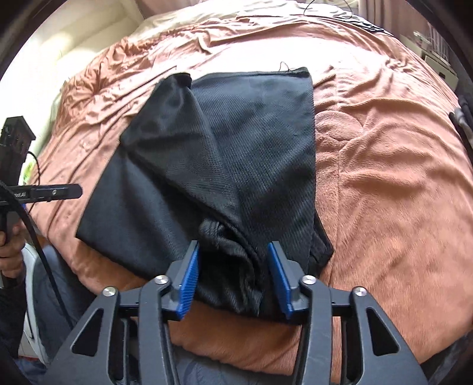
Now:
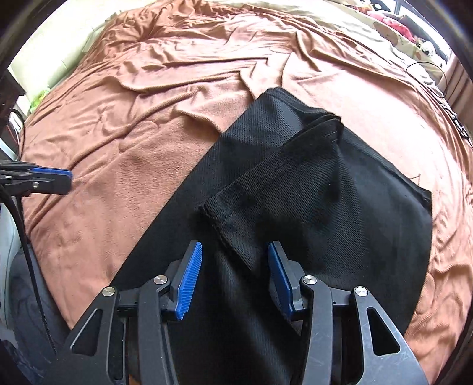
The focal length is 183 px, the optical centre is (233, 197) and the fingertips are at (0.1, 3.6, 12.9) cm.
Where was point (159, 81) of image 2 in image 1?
[112, 110]
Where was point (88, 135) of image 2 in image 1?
[77, 158]
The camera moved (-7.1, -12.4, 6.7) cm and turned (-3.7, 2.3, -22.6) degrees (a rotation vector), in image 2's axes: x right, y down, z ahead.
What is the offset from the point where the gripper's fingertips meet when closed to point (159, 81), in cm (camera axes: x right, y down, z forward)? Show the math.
In image 1: (112, 110)
Lens distortion: too large to triangulate
Depth ≈ 19.5 cm
Right of the camera ≈ -9.9 cm
Down from the camera ≈ -15.7 cm
From the fingertips = (right, down, depth) − fingertips = (-9.9, -15.7, 19.5) − (0.1, 3.6, 12.9) = (-10.0, -19.3, 6.6) cm
If I closed now, would that point be between the fingertips? no
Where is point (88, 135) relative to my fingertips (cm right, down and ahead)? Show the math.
In image 1: (77, 158)
Lens distortion: too large to triangulate
Depth ≈ 15.7 cm
Right of the camera ≈ -17.3 cm
Down from the camera ≈ -7.4 cm
From the fingertips = (right, down, depth) − fingertips = (-17.3, -7.4, 15.7) − (0.1, 3.6, 12.9) = (-17.4, -11.0, 2.8) cm
If I closed now, would that point be between the fingertips? no
